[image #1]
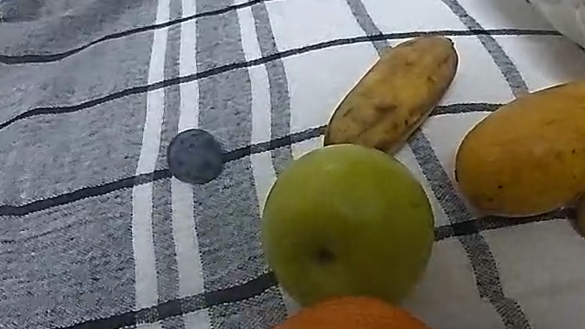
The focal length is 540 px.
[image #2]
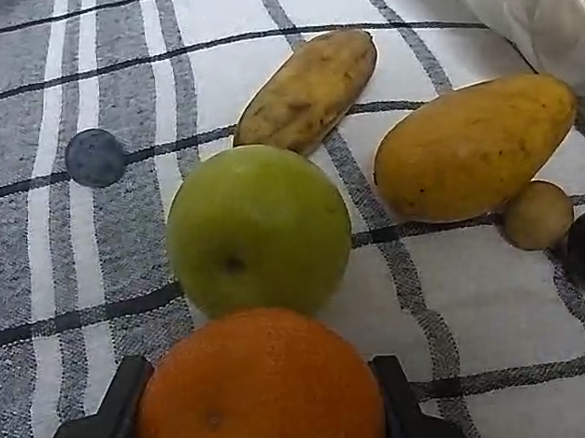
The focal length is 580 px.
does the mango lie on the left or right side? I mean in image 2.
right
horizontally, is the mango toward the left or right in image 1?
right
